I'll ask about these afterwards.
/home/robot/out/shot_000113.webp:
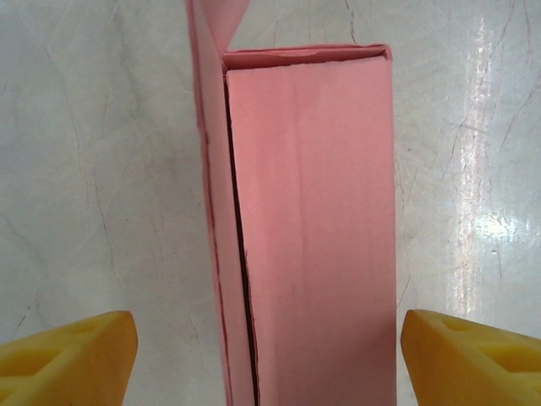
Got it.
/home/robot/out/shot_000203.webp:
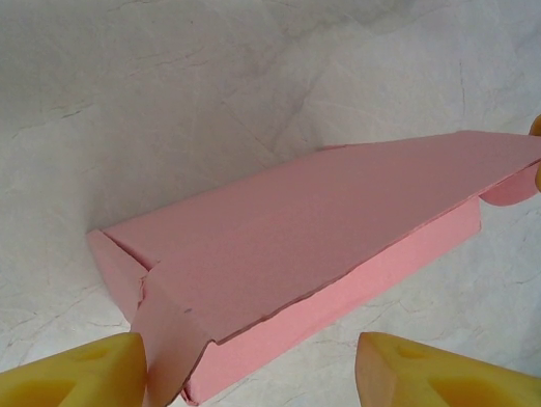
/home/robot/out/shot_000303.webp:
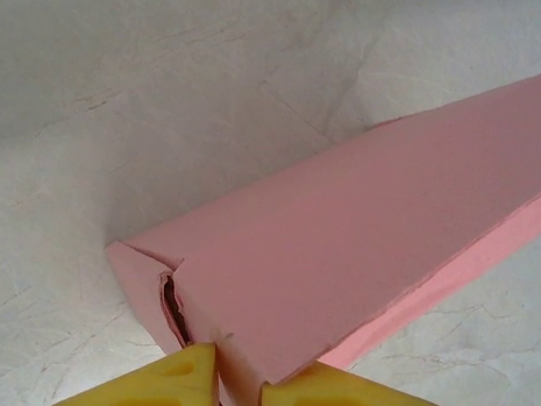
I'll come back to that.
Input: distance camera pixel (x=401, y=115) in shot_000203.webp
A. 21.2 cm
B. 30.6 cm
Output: B.
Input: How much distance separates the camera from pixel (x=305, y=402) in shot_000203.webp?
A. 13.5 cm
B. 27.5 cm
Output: B.
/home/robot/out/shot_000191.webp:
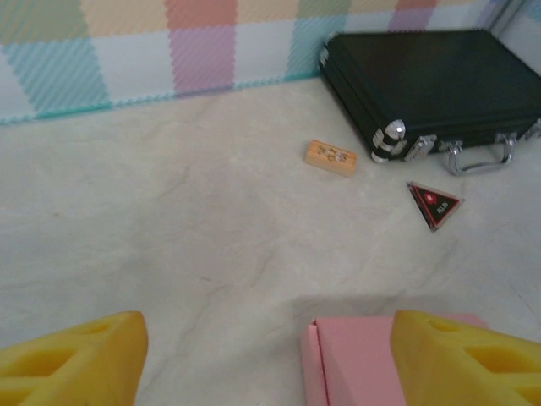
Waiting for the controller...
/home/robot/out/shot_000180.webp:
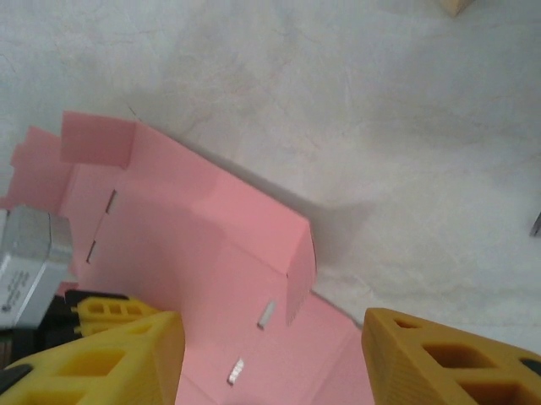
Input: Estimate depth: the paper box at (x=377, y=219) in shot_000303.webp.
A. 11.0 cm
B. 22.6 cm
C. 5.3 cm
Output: A.
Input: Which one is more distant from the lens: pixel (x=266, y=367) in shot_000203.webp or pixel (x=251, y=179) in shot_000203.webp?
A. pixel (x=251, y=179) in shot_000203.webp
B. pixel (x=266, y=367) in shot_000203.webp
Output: B.
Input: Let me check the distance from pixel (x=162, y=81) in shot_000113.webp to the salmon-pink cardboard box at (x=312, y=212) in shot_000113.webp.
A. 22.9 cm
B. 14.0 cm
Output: B.
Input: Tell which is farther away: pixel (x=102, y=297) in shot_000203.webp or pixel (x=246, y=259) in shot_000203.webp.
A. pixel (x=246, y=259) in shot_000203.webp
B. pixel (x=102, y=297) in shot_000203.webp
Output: B.
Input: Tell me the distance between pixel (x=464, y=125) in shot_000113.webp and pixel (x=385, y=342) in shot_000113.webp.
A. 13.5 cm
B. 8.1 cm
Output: A.
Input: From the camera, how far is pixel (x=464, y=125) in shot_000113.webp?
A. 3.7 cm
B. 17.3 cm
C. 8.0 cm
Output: B.
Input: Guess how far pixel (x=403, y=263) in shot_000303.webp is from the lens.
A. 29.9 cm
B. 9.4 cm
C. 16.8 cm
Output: B.
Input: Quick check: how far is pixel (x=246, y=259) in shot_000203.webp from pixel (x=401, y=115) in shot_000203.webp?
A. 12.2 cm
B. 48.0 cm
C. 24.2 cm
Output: C.
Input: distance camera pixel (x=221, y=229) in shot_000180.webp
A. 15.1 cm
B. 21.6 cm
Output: B.
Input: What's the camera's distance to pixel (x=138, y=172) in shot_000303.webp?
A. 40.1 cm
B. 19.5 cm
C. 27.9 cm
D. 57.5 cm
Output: B.
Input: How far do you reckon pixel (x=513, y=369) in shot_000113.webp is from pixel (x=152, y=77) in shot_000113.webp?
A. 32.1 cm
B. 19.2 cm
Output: B.
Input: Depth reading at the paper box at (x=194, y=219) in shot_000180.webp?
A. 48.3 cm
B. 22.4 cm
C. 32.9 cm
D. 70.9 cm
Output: B.
